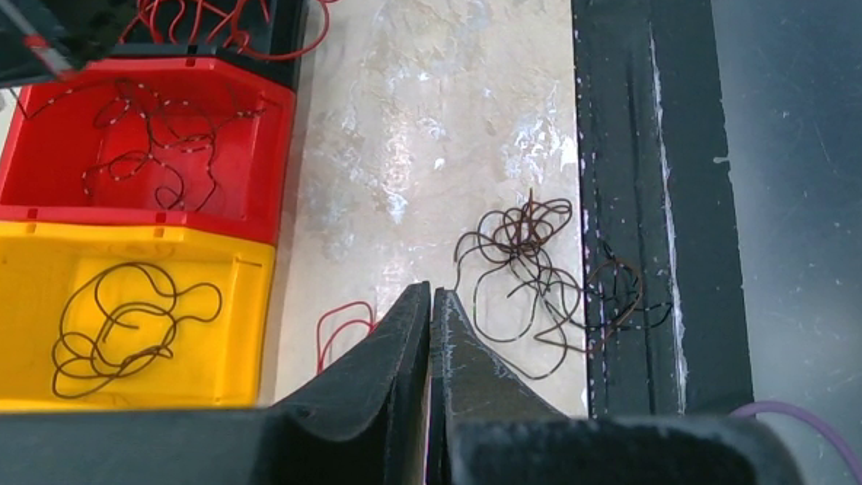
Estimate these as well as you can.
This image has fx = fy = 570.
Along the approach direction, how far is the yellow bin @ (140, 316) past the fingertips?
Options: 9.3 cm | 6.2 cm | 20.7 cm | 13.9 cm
13.9 cm
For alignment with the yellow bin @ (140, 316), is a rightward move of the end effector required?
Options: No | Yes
No
